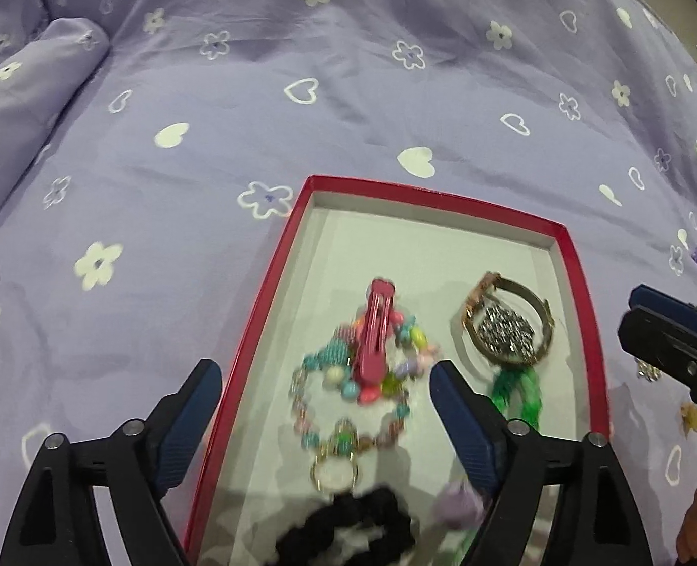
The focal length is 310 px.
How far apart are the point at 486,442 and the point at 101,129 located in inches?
17.35

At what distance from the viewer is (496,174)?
261 mm

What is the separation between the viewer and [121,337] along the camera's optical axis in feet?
0.51

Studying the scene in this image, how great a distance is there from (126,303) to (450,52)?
1.388 ft

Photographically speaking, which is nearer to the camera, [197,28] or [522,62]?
[197,28]

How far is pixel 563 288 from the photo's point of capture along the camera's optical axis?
0.647ft

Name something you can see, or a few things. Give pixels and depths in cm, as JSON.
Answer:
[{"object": "metal watch", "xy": [506, 328], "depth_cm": 17.7}, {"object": "red-rimmed box", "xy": [577, 275], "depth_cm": 18.4}, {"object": "pink hair clip", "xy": [377, 338], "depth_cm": 16.2}, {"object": "black scrunchie", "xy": [340, 544], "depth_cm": 10.6}]

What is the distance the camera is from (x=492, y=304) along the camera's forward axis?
0.626ft

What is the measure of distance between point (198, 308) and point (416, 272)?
0.14m

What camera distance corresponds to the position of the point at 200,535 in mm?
99

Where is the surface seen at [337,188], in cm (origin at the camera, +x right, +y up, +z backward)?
(-0.7, 6.9, -22.1)

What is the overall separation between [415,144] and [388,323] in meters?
0.19

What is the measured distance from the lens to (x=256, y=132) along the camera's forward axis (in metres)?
0.26

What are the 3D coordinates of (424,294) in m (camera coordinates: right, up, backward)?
(0.048, -0.007, -0.194)

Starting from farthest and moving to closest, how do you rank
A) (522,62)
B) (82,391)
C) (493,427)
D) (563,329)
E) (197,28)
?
(522,62)
(197,28)
(563,329)
(82,391)
(493,427)

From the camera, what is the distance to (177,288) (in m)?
0.18

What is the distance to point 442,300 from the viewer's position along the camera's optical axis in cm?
19.3

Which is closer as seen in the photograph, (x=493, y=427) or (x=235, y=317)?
(x=493, y=427)
